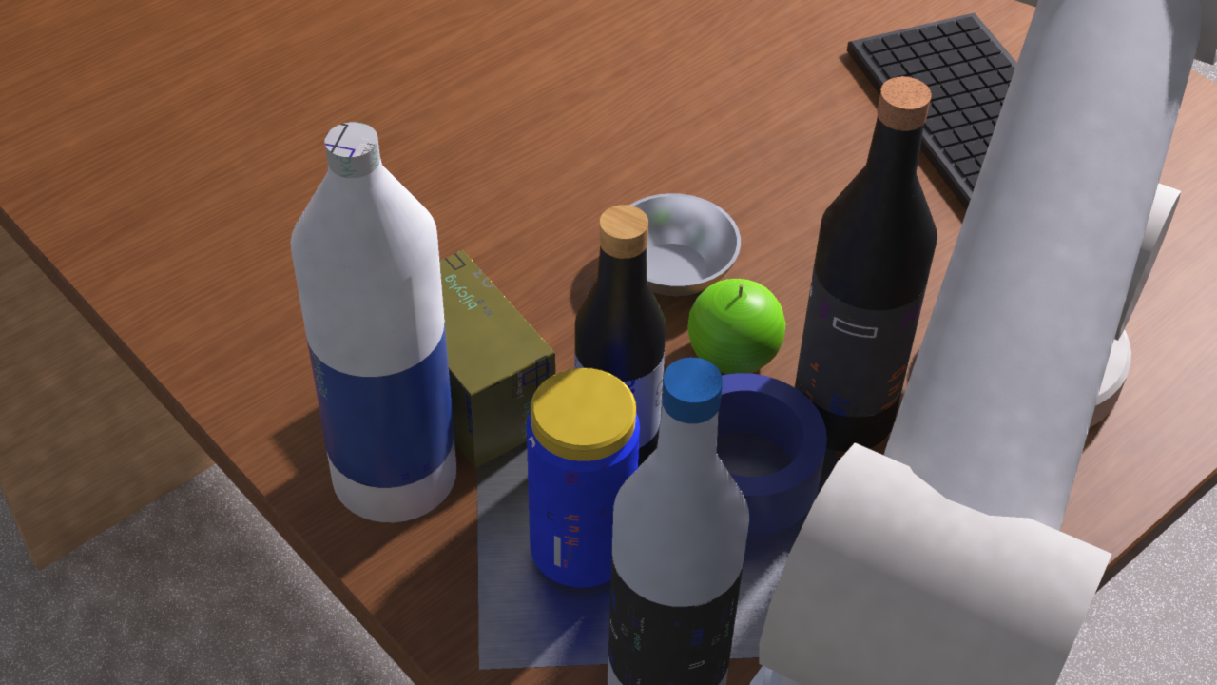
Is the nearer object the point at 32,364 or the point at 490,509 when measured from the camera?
the point at 490,509

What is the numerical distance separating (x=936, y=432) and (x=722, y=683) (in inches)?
13.81

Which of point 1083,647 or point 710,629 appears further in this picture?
point 1083,647

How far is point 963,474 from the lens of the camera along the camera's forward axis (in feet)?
2.307

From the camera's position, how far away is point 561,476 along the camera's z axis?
1.007 m

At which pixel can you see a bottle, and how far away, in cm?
(678,546), 88.3 cm

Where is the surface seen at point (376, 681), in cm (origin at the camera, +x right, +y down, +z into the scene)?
(-29.9, 43.6, 210.9)

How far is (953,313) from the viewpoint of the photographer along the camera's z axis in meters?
0.755

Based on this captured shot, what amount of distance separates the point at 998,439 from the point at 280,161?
826 millimetres

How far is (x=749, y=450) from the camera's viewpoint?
3.876 ft

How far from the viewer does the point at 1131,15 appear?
806 mm

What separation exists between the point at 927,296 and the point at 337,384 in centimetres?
49.7

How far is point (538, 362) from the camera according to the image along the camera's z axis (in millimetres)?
1128

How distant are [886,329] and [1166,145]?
306 mm

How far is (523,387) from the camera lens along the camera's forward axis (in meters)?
1.136

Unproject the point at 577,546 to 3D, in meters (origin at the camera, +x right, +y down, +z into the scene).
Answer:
(-0.020, 0.132, 1.059)

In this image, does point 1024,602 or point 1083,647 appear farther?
point 1083,647

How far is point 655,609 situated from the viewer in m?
0.923
